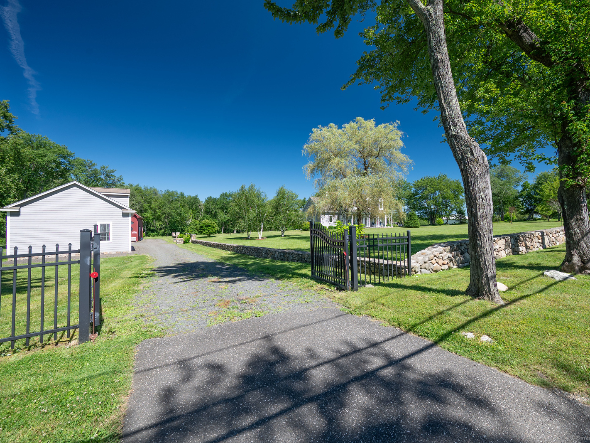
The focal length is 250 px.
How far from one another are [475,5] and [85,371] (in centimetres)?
1160

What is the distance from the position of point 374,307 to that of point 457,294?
2062 mm

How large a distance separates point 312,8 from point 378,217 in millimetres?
16111

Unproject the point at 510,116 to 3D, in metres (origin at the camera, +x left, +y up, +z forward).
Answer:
(-7.58, 3.65, 8.25)

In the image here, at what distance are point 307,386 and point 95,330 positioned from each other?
3735 mm

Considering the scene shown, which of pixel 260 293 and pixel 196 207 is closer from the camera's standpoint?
pixel 260 293

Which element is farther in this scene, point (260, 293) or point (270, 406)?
point (260, 293)

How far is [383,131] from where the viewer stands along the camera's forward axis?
814 inches

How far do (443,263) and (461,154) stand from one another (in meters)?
5.02

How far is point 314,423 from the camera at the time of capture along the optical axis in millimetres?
2175

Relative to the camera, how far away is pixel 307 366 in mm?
3084

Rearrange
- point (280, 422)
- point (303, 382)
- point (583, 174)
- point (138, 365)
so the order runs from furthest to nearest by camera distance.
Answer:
point (583, 174), point (138, 365), point (303, 382), point (280, 422)

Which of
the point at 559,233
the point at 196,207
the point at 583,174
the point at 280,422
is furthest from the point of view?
the point at 196,207

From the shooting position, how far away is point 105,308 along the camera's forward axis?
581cm

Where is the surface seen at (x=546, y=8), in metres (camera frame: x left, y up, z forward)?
(-6.70, 5.65, 6.20)

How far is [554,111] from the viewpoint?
6165 mm

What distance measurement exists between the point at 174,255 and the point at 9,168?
20.0 m

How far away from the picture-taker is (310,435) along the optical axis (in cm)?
204

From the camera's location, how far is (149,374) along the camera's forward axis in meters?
3.11

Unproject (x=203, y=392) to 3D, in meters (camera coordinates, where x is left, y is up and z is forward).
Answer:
(0.96, -1.82, 2.69)

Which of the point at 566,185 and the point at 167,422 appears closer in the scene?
the point at 167,422

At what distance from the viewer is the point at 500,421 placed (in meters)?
2.05

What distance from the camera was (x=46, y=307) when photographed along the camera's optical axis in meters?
5.90
